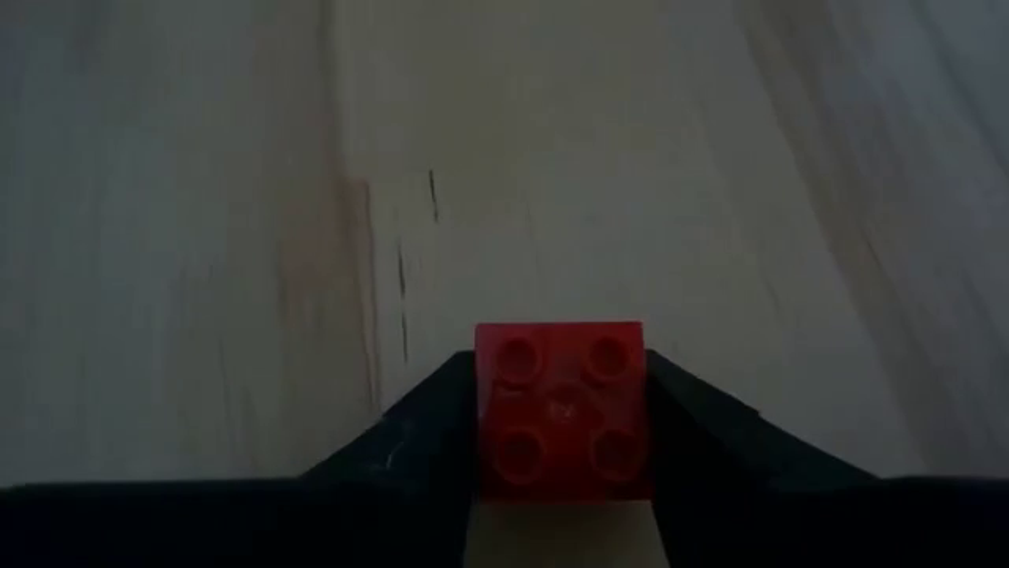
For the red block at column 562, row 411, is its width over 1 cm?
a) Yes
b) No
a
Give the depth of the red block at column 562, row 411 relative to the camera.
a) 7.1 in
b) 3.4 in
b
